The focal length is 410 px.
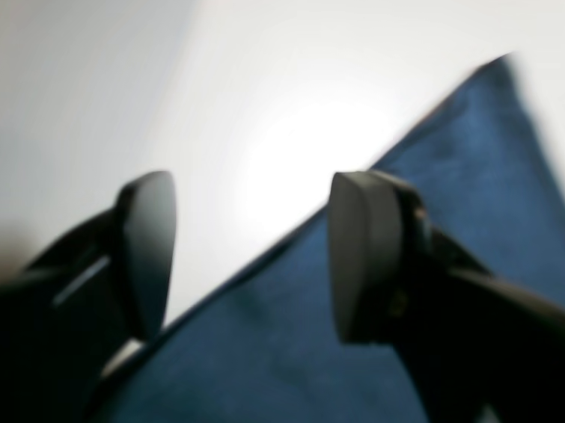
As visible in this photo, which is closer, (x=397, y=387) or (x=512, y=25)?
(x=397, y=387)

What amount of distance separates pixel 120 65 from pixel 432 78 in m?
0.18

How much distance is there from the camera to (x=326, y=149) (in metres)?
0.22

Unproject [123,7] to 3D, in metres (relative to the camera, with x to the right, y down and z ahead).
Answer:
(-0.076, -0.097, 0.191)

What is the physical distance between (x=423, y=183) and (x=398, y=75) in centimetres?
6.6

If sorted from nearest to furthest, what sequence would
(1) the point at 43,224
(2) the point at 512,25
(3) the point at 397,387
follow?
(1) the point at 43,224 < (3) the point at 397,387 < (2) the point at 512,25

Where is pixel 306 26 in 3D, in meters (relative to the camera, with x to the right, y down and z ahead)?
(0.013, -0.102, 0.229)

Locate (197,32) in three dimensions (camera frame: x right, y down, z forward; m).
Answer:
(-0.043, -0.090, 0.204)

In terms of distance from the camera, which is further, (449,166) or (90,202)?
(449,166)

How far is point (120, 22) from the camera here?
0.19 metres

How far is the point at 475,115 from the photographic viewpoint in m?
0.27

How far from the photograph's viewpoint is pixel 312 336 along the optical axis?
206 millimetres

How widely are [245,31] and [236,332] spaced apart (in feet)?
0.51

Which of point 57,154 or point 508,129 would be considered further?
point 508,129

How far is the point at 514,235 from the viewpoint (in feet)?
0.88

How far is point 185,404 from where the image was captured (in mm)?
177

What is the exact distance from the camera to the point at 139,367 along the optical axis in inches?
6.76

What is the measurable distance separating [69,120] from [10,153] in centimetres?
2.8

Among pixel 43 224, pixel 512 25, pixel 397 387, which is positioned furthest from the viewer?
pixel 512 25

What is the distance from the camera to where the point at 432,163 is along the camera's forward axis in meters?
0.25

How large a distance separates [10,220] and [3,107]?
48 millimetres

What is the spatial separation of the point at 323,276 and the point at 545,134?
0.20 metres

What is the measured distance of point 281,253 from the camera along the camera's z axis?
0.20 m
